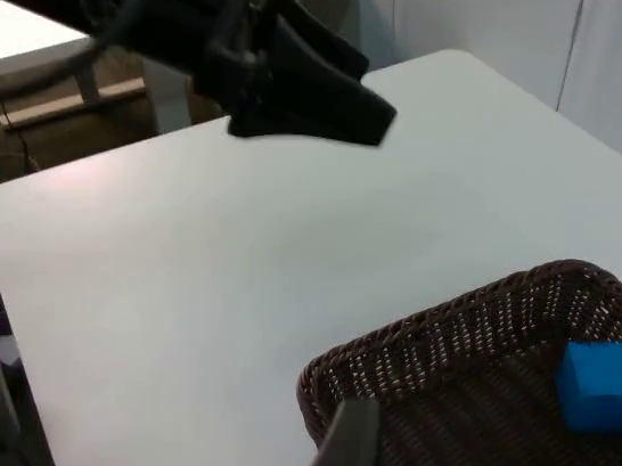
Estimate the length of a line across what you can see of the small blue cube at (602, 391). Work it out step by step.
Actual size ≈ 6.9 cm
Opposite edges: (602, 343), (602, 431)
Apparent size = 431 - 343 = 88 px
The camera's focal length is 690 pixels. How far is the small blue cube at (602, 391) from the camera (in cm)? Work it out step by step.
Depth = focal length × actual size / apparent size = 690 × 6.9 / 88 = 54.1 cm
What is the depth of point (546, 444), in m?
0.55
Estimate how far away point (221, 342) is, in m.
0.64
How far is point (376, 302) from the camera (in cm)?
67.8
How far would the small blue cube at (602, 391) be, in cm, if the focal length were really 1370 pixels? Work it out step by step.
Depth = focal length × actual size / apparent size = 1370 × 6.9 / 88 = 107.4 cm
